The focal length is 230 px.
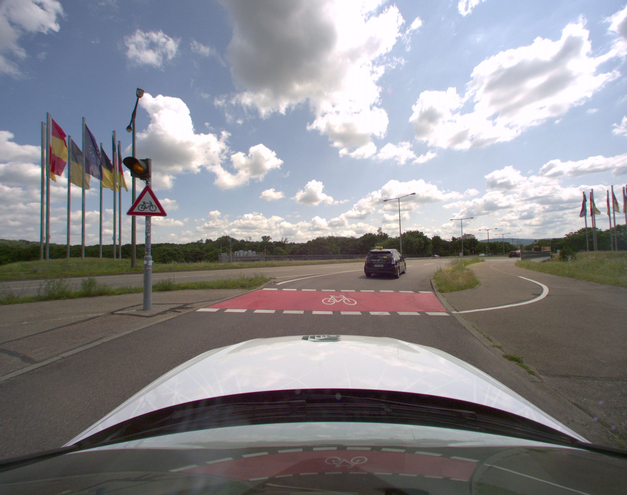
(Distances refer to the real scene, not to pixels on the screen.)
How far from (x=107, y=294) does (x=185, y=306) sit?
2.64 meters

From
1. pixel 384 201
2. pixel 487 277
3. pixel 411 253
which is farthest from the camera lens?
pixel 411 253

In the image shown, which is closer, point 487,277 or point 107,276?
point 487,277

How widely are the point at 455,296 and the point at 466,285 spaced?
195 cm

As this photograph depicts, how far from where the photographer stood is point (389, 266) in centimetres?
1171

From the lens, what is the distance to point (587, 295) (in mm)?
6629

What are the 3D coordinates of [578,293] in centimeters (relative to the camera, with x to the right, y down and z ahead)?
(768, 138, 690)

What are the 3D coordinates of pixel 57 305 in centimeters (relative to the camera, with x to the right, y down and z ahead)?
(-612, 139, 551)

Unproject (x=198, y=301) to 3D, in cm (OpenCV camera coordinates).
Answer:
(-333, 153, 657)

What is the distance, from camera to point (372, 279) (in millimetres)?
12005

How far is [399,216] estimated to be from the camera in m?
38.8

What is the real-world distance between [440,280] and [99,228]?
48.6 m

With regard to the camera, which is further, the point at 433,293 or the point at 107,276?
the point at 107,276

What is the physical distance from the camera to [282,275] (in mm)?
13438

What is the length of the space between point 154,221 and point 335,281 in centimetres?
726

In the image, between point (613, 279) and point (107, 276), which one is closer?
point (613, 279)

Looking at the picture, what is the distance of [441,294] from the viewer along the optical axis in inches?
321

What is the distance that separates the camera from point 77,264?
24845 millimetres

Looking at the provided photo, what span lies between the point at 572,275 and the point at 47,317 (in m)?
17.1

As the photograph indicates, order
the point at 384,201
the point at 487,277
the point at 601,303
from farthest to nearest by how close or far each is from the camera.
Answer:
the point at 384,201 → the point at 487,277 → the point at 601,303

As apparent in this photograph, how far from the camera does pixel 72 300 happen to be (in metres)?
6.08

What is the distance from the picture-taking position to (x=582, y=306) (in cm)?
552

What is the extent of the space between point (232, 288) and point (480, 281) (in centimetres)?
1024
